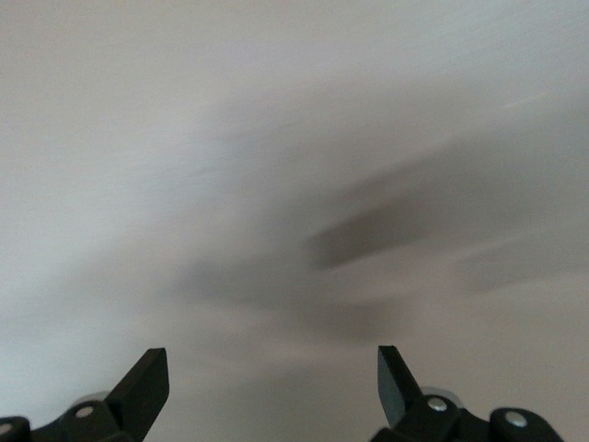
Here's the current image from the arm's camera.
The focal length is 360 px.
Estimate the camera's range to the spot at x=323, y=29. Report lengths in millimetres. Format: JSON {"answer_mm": 152}
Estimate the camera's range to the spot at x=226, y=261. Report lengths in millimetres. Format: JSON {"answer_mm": 215}
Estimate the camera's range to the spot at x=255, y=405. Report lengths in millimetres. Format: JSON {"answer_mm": 259}
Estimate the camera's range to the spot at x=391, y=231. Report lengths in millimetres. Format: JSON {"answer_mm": 178}
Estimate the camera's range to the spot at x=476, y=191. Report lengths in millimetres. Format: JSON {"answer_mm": 160}
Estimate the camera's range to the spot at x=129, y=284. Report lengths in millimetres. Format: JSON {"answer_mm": 247}
